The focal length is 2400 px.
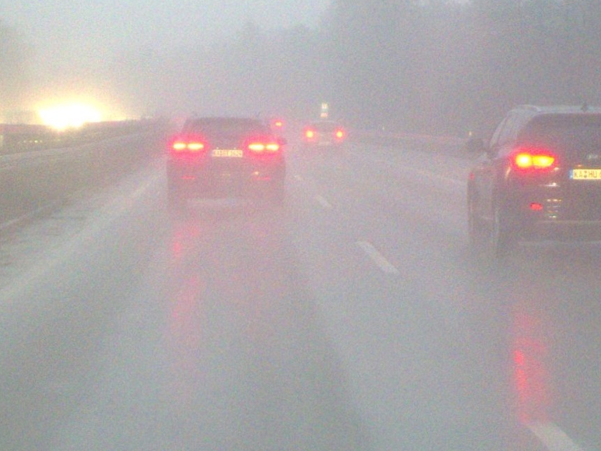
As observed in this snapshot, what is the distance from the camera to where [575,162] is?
2450cm

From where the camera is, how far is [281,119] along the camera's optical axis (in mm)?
36632

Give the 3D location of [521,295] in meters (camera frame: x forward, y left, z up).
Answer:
(24.41, -2.24, -0.70)

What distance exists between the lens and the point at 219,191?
120ft

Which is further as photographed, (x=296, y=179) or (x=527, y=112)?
(x=296, y=179)

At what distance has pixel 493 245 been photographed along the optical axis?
80.7 feet

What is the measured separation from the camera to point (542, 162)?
24.5 m

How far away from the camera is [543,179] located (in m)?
24.5

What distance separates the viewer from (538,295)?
24.3 meters

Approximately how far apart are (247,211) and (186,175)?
108 cm

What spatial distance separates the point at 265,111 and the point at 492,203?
12337 millimetres

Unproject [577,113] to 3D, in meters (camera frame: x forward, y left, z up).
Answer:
(24.45, -2.82, 1.14)

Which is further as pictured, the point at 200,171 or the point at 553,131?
the point at 200,171

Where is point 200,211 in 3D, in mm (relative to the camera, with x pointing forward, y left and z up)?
(36417, 1515, 212)

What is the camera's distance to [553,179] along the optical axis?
80.3ft

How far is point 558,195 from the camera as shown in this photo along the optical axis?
24.5 m

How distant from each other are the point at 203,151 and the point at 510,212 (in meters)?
12.5

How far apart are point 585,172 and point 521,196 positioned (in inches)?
27.7

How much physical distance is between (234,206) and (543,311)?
12.5m

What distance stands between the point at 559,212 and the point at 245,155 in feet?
41.5

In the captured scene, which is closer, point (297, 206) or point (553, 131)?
point (553, 131)
